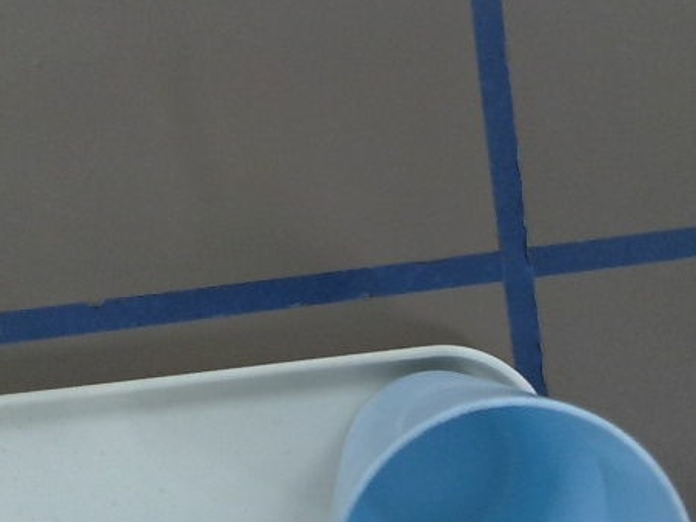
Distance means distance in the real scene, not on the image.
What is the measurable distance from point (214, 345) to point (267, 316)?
19 mm

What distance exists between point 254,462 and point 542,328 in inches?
3.93

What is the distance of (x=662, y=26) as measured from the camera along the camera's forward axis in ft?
0.755

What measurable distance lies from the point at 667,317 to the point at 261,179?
138 millimetres

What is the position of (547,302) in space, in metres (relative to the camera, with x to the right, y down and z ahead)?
(0.064, 0.013, 0.231)

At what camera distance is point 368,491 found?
22.2 centimetres

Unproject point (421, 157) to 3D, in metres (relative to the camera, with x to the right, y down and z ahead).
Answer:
(0.023, -0.033, 0.226)

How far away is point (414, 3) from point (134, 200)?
108 mm

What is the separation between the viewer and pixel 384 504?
8.73 inches

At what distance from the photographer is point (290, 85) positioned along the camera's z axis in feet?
0.731

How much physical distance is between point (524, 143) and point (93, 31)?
0.459 feet

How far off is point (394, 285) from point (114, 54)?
11.3 cm

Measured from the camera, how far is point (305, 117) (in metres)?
0.223

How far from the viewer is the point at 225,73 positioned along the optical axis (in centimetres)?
22.1

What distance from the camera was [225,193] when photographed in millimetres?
223

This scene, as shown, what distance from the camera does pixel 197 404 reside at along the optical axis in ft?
0.726

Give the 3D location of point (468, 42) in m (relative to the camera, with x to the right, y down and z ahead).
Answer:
(0.039, -0.070, 0.226)

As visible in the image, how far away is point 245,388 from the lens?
0.222m
